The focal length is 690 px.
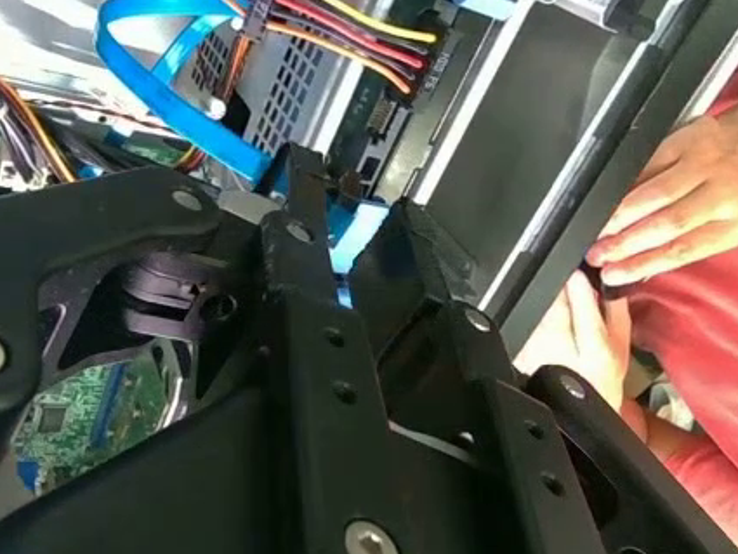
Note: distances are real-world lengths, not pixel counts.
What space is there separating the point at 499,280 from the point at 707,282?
576mm

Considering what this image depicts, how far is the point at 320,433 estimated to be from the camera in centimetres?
7.4

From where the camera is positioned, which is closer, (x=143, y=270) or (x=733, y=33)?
(x=143, y=270)

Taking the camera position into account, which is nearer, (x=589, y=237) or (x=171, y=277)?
(x=171, y=277)

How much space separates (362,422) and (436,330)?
4.5 cm

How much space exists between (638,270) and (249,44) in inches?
13.76

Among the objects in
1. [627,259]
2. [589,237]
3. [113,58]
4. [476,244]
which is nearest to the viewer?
[113,58]

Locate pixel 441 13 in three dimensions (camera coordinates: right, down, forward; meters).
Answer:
(0.020, -0.073, 0.190)

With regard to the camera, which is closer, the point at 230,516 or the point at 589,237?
the point at 230,516

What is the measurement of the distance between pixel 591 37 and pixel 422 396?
174 mm

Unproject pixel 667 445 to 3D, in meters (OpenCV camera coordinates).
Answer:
(0.319, 0.181, 0.780)

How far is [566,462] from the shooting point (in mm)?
92

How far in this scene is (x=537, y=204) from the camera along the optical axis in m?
0.24

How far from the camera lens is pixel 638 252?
1.645 ft

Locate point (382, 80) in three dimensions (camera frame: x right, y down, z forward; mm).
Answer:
(4, -57, 200)

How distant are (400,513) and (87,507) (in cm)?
3.0

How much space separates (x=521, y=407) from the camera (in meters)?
0.10

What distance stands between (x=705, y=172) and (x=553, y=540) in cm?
47.6

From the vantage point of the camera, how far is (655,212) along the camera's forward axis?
489 mm

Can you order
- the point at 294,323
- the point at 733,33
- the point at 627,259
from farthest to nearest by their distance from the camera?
the point at 627,259 > the point at 733,33 > the point at 294,323

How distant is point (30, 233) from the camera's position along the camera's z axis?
0.08 metres

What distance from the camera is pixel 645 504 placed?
10.1cm

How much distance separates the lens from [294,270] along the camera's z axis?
0.11 m
